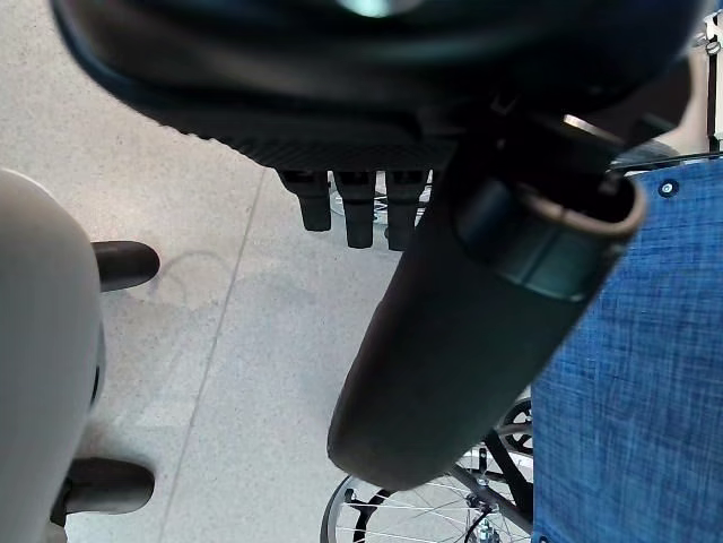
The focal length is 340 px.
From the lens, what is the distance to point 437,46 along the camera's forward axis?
46 millimetres

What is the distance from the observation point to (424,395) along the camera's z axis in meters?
0.070

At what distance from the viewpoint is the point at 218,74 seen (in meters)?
0.049

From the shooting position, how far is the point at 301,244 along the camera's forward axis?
0.698m

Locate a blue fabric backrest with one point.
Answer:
(634, 372)

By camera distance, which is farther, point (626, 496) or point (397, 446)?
point (626, 496)

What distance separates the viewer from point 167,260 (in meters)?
0.601

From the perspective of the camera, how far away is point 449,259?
0.059 metres

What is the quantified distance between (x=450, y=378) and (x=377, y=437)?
0.025 metres

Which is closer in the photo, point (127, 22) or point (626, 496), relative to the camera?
point (127, 22)

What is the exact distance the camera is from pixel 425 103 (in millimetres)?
55

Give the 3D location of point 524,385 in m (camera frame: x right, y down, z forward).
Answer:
(0.029, 0.020, 0.069)

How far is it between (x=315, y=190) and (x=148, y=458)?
681 millimetres

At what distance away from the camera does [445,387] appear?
0.222ft

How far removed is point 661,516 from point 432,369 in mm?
298

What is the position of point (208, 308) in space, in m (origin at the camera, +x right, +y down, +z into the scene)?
(-0.315, 0.043, 0.637)
